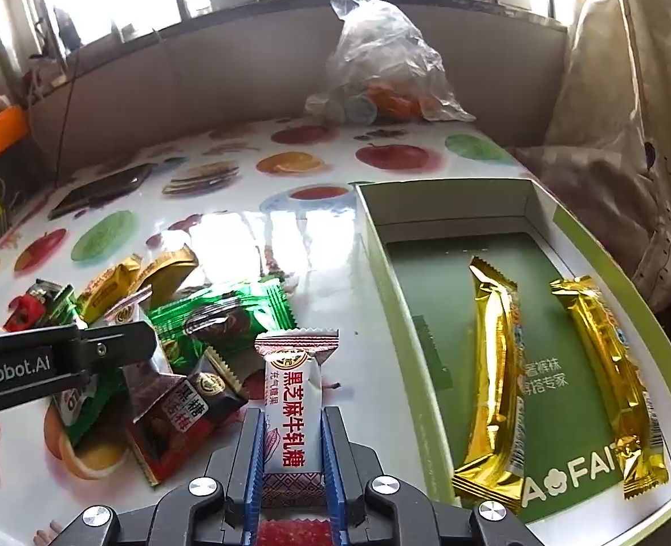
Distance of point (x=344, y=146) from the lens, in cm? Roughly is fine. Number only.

41

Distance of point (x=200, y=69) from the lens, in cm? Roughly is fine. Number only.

52

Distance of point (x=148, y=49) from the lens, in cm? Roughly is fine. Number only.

48

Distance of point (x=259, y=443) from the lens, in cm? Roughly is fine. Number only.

9

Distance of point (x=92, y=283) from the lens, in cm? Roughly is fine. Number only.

22

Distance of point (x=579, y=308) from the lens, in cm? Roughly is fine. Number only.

17

